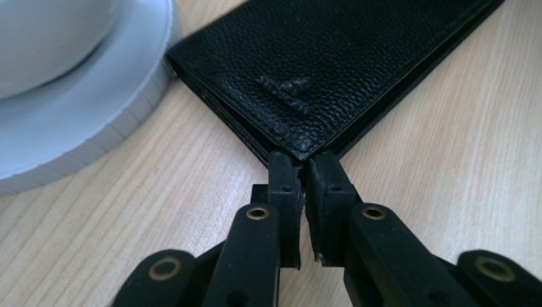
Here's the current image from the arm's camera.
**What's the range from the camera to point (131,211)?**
Looks like 12 centimetres.

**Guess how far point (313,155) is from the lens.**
About 9 centimetres.

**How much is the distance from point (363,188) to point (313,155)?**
Roughly 5 centimetres.

